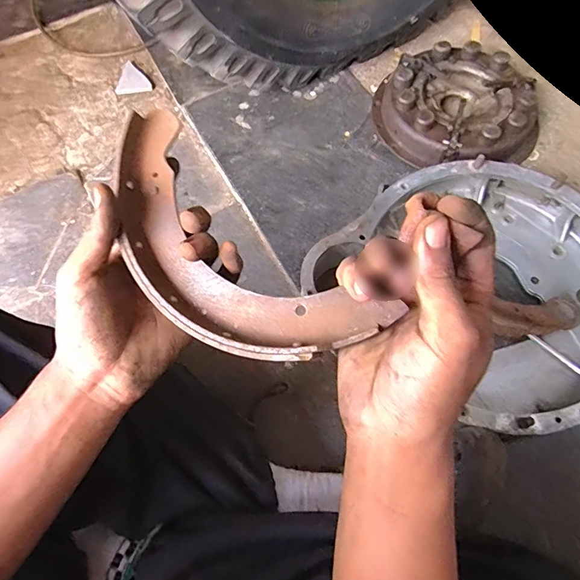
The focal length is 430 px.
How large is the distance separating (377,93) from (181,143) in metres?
0.343

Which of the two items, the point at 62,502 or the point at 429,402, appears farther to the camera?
the point at 62,502

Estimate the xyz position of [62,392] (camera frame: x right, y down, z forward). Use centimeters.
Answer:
(-14.9, 6.7, 28.3)

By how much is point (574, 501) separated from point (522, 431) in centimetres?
12.3

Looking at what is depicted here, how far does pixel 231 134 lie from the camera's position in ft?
2.357

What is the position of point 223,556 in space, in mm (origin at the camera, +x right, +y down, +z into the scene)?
(-54, 216, 352)

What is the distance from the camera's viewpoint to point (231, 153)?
0.703 m

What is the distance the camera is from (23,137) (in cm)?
76.2

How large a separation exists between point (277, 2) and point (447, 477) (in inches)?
24.05

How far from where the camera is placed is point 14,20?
2.732 ft

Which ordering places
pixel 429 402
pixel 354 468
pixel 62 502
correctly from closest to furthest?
pixel 429 402, pixel 354 468, pixel 62 502

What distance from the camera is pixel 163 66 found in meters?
0.793

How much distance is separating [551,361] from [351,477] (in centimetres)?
39.6

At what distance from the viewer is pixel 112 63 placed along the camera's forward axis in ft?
2.679

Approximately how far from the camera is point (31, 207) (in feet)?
2.267

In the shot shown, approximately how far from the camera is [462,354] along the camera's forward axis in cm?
21.1

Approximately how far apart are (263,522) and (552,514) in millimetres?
338

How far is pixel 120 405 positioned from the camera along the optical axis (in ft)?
0.972

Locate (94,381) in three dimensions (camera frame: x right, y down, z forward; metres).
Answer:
(-0.128, 0.060, 0.284)

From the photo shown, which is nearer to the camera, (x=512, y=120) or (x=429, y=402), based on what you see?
(x=429, y=402)

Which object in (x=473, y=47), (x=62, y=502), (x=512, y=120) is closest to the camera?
(x=62, y=502)

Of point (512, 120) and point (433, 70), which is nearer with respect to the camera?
point (512, 120)

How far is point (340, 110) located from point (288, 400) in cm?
48.6
